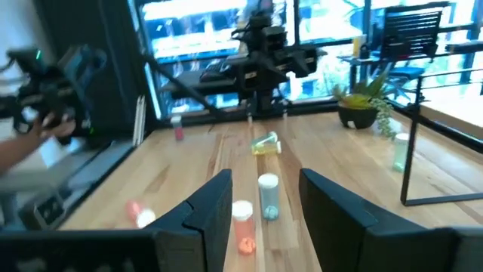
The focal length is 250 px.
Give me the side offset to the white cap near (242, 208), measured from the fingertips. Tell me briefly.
Something like 0.015 m to the left.
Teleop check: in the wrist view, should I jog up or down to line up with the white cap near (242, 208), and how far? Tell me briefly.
Roughly 0.123 m down.
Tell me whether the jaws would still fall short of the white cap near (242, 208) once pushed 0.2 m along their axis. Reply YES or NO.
NO
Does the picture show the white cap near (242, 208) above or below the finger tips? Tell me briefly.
The white cap near (242, 208) appears below the finger tips in the picture.
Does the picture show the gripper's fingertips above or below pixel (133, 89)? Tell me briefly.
In the picture, the gripper's fingertips are below pixel (133, 89).
